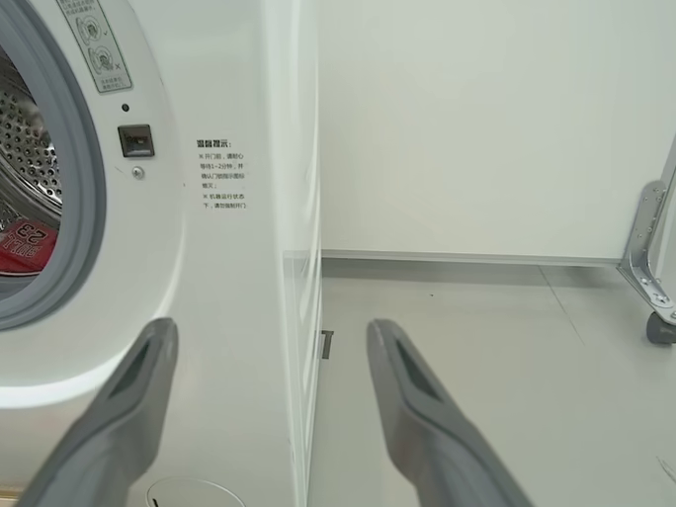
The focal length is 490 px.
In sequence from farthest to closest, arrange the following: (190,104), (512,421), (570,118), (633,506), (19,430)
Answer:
1. (570,118)
2. (512,421)
3. (633,506)
4. (19,430)
5. (190,104)

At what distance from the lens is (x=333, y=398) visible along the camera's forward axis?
0.713m

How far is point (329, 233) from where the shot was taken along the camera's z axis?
0.948 meters

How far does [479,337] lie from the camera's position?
2.825 feet

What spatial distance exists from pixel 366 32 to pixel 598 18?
0.319 metres

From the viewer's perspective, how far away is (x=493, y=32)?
30.20 inches

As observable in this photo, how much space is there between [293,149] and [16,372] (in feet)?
1.033

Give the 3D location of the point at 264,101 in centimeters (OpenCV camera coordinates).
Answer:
(-4.1, -8.3, 26.9)

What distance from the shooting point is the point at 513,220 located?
0.927 metres

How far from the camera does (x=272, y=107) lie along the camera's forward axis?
27.4 cm

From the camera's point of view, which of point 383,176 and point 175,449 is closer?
point 175,449

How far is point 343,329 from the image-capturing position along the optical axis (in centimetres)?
86.4

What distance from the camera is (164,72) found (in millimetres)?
259

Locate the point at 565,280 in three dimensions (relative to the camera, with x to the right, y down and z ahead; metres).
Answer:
(0.438, 0.055, 1.033)

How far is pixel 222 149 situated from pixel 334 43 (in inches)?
22.26

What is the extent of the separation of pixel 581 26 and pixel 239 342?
0.698 meters

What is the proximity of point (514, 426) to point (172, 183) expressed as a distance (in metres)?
0.584

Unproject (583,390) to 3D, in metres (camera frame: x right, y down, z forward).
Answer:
(0.351, 0.200, 0.756)

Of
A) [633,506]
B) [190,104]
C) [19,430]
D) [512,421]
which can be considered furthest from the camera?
[512,421]

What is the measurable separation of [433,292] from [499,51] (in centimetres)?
42.5

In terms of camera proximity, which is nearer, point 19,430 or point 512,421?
point 19,430

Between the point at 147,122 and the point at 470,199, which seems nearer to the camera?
the point at 147,122

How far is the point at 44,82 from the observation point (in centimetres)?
27.0
